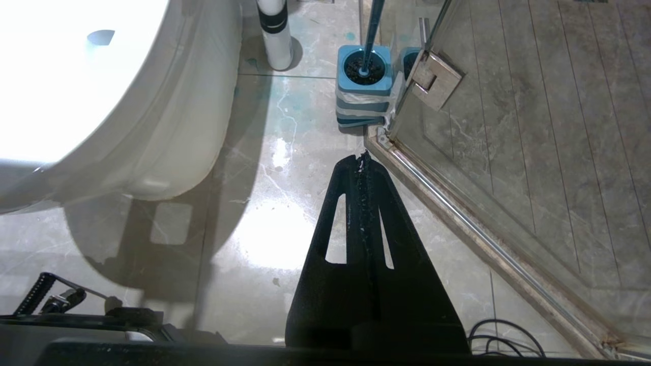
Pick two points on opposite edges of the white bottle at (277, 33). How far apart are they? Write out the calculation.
True span ≈ 5.4 cm
Opposite edges: (263, 35), (289, 32)
Span in pixels = √((289 - 263)² + (35 - 32)²) = 26 px
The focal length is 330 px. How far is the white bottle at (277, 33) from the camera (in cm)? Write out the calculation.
Depth = focal length · true span / span in pixels = 330 · 5.4 / 26 = 68.5 cm
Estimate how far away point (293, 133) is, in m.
0.730
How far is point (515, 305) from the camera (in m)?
0.611
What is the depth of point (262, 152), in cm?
71.6
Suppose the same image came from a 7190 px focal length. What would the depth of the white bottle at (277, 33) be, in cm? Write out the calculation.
Depth = focal length · true span / span in pixels = 7190 · 5.4 / 26 = 1493.3 cm
